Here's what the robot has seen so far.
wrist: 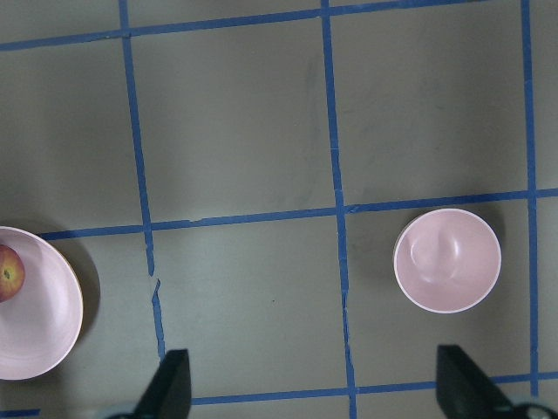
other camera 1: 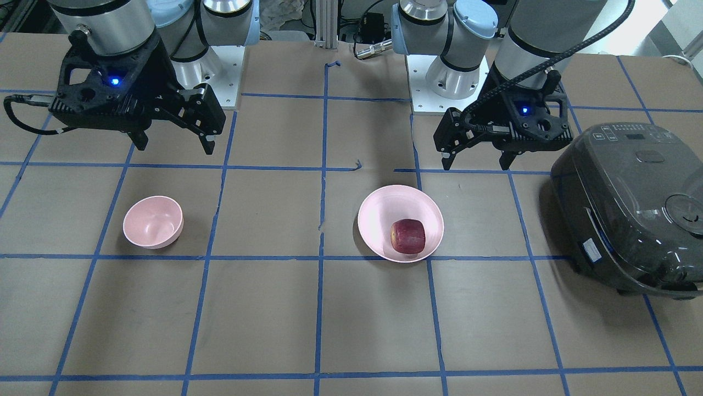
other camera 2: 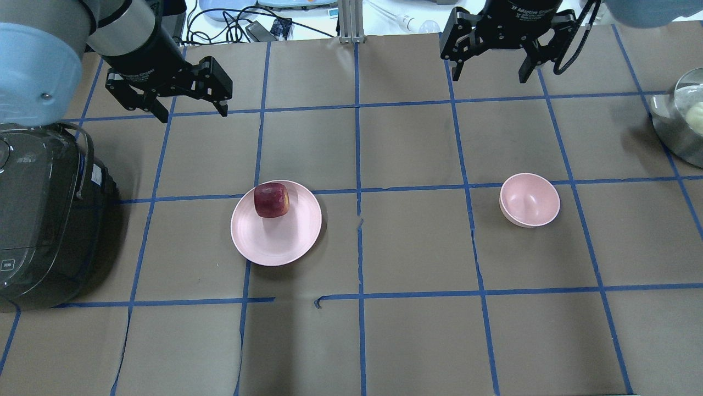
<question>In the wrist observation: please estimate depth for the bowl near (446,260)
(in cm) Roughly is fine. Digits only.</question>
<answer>50</answer>
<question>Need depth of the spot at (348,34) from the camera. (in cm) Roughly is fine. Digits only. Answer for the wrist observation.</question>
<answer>48</answer>
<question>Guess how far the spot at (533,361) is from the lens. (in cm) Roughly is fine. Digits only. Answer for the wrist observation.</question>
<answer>52</answer>
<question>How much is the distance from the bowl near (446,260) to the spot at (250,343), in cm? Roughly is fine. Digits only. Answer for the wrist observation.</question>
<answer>27</answer>
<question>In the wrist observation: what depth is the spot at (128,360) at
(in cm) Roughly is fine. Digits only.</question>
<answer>53</answer>
